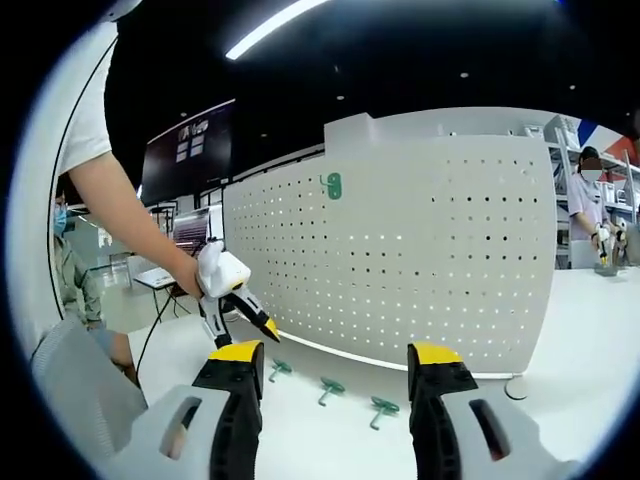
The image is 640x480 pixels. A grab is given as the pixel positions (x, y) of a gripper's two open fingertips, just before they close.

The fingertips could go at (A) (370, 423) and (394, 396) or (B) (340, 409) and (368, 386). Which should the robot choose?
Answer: A

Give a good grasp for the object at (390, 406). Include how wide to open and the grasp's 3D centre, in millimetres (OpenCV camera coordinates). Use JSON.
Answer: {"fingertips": [[374, 419], [390, 400]], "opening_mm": 43, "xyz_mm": [70, 225, 221]}

